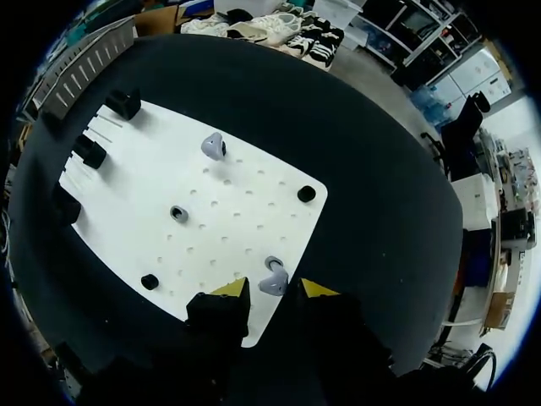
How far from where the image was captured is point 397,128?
208 mm

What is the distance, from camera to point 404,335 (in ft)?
0.526

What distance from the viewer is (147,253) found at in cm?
11.4

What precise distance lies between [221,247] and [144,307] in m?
0.098

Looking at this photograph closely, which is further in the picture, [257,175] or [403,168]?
[403,168]

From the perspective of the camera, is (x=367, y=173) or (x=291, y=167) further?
(x=367, y=173)

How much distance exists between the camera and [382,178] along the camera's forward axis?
181 mm

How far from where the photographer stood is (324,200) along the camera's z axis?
15.1cm

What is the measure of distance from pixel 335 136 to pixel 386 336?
0.256 metres

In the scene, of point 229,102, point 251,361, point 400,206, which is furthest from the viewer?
point 400,206

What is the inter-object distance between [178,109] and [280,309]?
8.54 inches

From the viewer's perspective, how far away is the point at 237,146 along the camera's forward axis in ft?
0.465

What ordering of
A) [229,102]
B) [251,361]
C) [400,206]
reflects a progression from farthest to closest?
1. [400,206]
2. [229,102]
3. [251,361]

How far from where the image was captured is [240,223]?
133 millimetres

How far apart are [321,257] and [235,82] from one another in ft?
0.683

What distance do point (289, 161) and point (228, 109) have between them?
8.3 cm

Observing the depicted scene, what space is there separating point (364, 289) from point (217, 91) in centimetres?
26.3

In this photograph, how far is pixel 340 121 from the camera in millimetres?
180

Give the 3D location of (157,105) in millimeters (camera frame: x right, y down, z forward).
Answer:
(-129, -119, 140)

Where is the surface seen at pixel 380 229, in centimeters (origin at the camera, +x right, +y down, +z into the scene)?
(11.6, 1.9, 16.9)

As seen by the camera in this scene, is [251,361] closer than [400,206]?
Yes

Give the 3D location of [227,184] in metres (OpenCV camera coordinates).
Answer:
(-0.036, -0.022, 0.136)

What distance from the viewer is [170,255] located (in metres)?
0.119
